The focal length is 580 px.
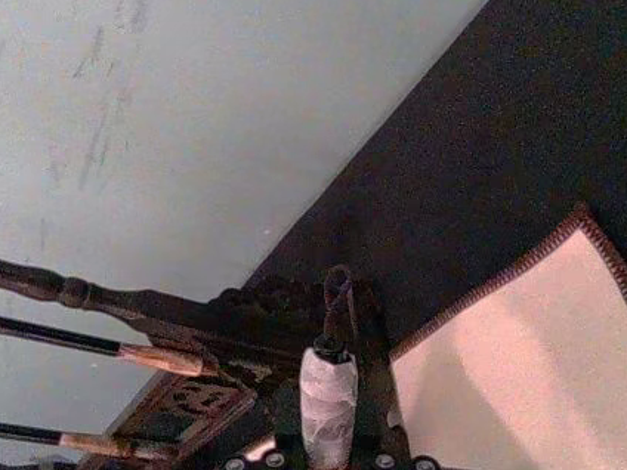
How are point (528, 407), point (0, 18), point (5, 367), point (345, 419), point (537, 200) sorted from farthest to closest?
point (5, 367) > point (0, 18) > point (537, 200) > point (528, 407) > point (345, 419)

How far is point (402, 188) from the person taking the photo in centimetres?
34.5

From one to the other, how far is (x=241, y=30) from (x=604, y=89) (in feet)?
0.632

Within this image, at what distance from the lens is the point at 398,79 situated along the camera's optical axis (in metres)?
0.365

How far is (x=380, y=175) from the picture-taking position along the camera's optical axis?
37.0cm

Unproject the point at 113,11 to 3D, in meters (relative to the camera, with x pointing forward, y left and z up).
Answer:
(0.313, 0.110, 0.123)

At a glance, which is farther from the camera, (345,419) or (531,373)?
(531,373)

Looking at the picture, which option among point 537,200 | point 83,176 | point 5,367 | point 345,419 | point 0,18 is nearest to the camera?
point 345,419

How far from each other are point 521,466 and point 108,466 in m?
0.297

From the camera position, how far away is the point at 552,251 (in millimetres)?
237

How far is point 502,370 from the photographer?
24.3 centimetres

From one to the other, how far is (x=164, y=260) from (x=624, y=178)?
370 mm

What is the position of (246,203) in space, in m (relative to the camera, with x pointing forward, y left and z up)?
(0.446, 0.052, 0.025)

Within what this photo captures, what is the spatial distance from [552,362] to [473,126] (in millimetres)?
132

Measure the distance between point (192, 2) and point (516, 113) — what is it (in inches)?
7.11

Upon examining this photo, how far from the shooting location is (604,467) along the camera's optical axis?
0.196 metres

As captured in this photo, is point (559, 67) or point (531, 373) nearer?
point (531, 373)

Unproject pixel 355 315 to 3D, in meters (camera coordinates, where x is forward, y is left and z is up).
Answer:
(0.316, -0.023, -0.043)

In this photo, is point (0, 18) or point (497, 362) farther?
point (0, 18)

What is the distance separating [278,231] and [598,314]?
297 millimetres

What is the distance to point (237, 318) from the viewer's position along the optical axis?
271mm

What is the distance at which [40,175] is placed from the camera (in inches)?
15.94

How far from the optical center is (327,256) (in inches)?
15.84
